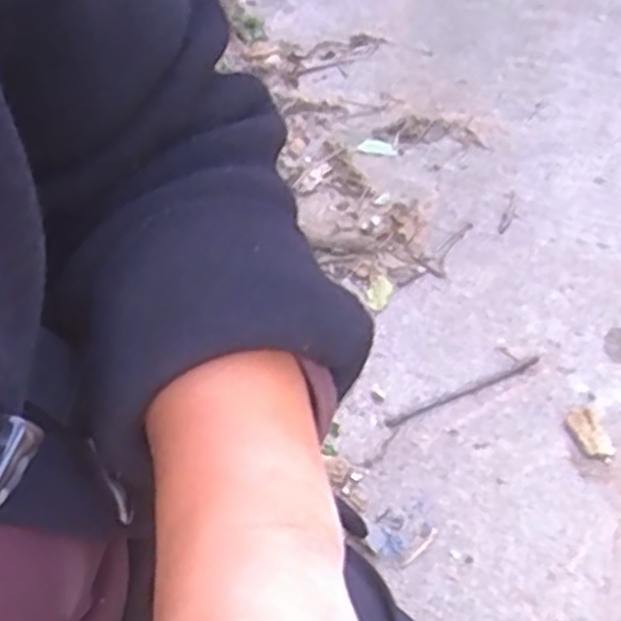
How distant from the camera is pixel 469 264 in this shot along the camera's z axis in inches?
41.27

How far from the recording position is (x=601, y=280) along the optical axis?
1026 mm

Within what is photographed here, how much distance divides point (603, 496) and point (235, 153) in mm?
630

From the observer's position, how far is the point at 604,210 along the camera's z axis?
1.15 meters

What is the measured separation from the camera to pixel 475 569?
0.73 metres

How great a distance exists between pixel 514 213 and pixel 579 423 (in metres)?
0.37

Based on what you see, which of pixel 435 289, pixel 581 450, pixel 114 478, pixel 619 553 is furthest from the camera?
pixel 435 289

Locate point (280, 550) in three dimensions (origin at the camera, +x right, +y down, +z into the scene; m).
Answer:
(-0.008, 0.063, 0.204)

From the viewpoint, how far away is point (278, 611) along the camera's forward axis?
19.0cm

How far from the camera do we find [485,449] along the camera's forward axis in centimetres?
82.7

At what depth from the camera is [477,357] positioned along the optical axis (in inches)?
36.53

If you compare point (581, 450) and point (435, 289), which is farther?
point (435, 289)

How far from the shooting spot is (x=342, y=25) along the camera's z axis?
1556 mm

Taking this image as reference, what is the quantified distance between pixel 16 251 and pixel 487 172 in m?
1.07

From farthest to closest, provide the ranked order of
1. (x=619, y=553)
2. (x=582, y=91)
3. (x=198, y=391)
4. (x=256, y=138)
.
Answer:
(x=582, y=91) → (x=619, y=553) → (x=256, y=138) → (x=198, y=391)

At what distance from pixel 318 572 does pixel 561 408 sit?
2.364 feet

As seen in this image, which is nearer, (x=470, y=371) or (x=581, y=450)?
(x=581, y=450)

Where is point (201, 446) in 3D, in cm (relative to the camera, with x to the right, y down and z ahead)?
(-3.2, 4.0, 22.6)

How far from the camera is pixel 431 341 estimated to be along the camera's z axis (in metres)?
0.95

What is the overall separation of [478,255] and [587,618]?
19.72 inches

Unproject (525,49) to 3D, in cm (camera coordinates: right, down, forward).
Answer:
(39.6, -48.1, 148.7)

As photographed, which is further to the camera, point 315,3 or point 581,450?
point 315,3

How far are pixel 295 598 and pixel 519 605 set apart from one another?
1.900ft
